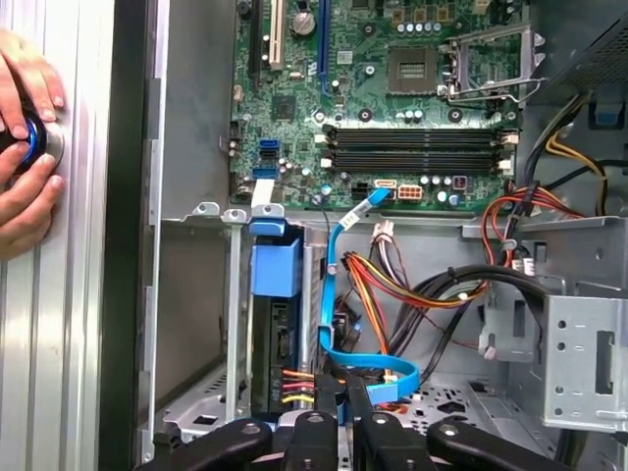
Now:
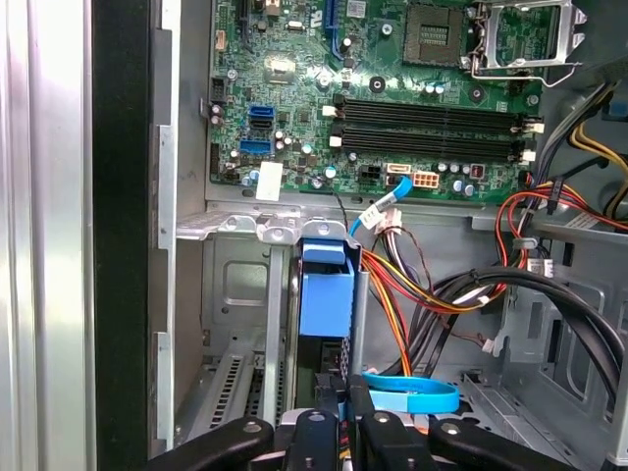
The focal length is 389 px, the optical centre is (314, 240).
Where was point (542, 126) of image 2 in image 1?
[516, 137]
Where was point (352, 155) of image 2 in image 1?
[343, 174]
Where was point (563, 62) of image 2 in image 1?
[528, 79]
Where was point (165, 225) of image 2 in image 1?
[153, 207]
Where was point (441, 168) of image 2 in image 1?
[423, 181]
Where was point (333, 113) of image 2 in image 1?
[323, 140]
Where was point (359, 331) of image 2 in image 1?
[305, 297]
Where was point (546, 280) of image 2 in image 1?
[512, 272]
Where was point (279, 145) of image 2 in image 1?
[281, 169]
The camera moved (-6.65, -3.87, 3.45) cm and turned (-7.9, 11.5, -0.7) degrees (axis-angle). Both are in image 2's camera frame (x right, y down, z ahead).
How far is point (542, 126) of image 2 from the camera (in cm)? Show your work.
Match in image 1: (516, 137)
Lens distortion: small
Corrected for the turn = (516, 137) rotated by (7.9, -11.5, 0.7) degrees = (433, 90)
Parallax in x = 433 − 542 = -109 px
Pixels from centre = 433 − 314 = 119 px
Depth = (focal length × move right − pixels from centre × move ahead) ÷ parallax = (389 × (-6.65) − 119 × 3.45) ÷ (-109) = (-2586.85 − 410.55) ÷ (-109) = -2997.4 ÷ (-109) = 27.5 cm
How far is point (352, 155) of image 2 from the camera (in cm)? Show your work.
Match in image 1: (343, 174)
Lens distortion: small
Corrected for the turn = (343, 174) rotated by (7.9, -11.5, 0.7) degrees = (265, 116)
Parallax in x = 265 − 352 = -87 px
Pixels from centre = 265 − 314 = -49 px
Depth = (focal length × move right − pixels from centre × move ahead) ÷ parallax = (389 × (-6.65) − (-49) × 3.45) ÷ (-87) = (-2586.85 − (-169.05)) ÷ (-87) = -2417.8 ÷ (-87) = 27.8 cm
